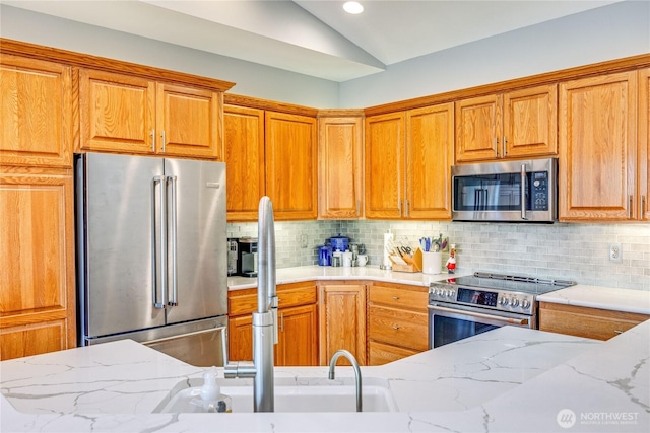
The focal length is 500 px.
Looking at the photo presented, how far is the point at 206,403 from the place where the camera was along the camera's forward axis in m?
1.20

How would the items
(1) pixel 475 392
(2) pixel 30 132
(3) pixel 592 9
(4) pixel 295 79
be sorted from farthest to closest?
(4) pixel 295 79
(3) pixel 592 9
(2) pixel 30 132
(1) pixel 475 392

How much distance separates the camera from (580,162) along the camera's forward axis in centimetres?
314

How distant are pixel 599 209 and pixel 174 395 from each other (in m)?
2.75

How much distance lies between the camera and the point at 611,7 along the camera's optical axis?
3.29 meters

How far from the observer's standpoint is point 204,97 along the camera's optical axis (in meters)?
3.40

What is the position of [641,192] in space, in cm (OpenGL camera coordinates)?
(183, 14, -290)

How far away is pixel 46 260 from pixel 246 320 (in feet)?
4.49

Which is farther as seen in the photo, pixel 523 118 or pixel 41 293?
pixel 523 118

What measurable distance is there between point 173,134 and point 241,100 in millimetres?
788

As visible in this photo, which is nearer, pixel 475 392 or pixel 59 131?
pixel 475 392

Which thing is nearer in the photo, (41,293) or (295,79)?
(41,293)

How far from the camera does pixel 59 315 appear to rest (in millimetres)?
2758

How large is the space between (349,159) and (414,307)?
4.72ft

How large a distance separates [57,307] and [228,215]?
135cm

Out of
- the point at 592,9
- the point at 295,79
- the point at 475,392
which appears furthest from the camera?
the point at 295,79

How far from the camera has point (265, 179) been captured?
4023mm

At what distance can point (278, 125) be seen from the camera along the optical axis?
4.13 meters

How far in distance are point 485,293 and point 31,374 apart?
2.63 meters

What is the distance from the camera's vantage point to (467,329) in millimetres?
3346

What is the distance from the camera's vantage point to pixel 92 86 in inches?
114

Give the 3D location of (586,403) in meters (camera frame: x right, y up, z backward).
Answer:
(0.53, -0.38, -1.02)

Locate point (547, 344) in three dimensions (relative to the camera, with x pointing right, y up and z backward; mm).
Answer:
(797, -457, -1797)
